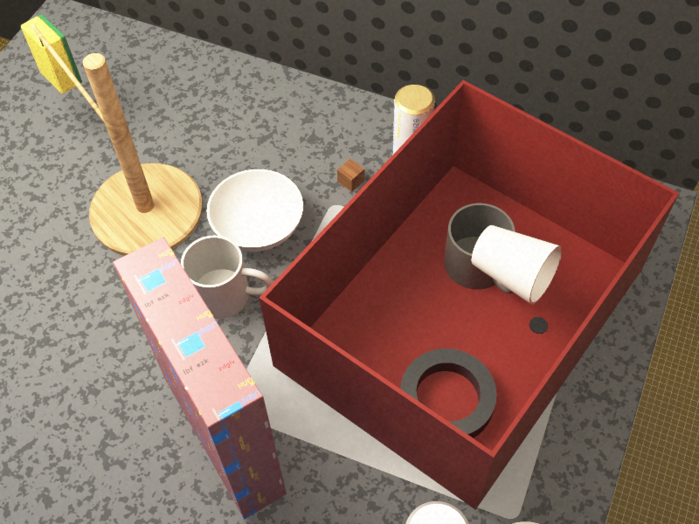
1. Which is closer to the camera if you compare the mug at <217, 268> and the cup at <517, 261>?
The cup
2. Which is nearer in depth, the box at <204, 375> or the surface at <94, 431>?
The box at <204, 375>
3. Is distance camera to the surface at <474, 495> smaller than 50 cm? Yes or no?
No
4. Estimate the distance between the camera and the surface at <380, 465>. Roughly is fine.
About 105 cm
5. What's the spatial distance between the mug at <217, 268> and the surface at <465, 350>? Roughly is fine.
About 34 cm
6. What is the true 3D distance from the surface at <205, 459> to the box at <204, 375>? Roughly is fine.
About 28 cm
7. Using depth, how far is the surface at <474, 495> from the cup at <517, 261>? Roughly is fine.
About 27 cm
